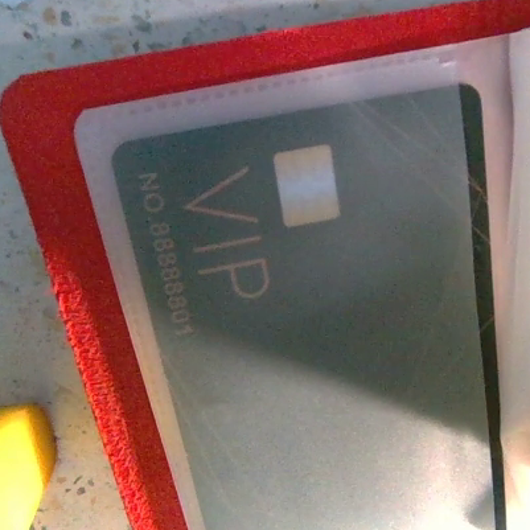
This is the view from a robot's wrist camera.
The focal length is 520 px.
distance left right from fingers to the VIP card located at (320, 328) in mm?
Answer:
3 millimeters right
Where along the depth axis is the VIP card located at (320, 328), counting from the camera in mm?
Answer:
81 millimeters
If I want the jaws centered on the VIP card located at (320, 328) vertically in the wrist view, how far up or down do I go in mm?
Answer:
25 millimeters up
